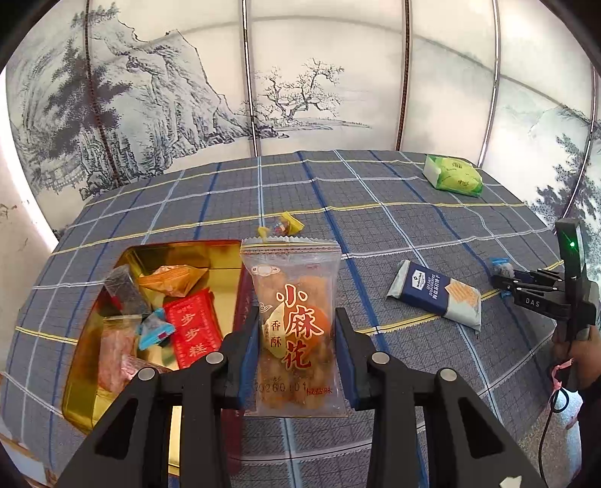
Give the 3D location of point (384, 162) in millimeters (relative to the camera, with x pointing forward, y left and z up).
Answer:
(555, -218, 214)

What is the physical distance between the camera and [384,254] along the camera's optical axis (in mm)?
301

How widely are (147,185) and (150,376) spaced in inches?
24.19

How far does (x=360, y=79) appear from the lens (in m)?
0.577

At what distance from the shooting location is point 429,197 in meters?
0.423

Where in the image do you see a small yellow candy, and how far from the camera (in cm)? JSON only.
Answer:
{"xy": [285, 226], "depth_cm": 31.5}

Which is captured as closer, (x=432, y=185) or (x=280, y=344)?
(x=280, y=344)

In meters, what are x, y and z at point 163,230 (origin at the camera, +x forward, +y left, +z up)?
(0.354, 0.235, 0.026)

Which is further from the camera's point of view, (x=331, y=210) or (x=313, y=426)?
(x=331, y=210)

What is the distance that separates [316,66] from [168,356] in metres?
0.755

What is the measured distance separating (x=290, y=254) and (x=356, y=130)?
0.719 metres

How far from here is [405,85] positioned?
58.6 centimetres

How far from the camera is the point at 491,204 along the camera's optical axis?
16.67 inches

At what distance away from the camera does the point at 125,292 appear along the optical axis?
0.201 metres

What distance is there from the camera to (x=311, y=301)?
104 mm

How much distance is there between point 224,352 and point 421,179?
0.551 m

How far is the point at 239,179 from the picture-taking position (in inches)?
19.04

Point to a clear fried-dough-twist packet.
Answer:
(296, 323)

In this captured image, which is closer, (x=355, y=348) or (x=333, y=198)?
(x=355, y=348)
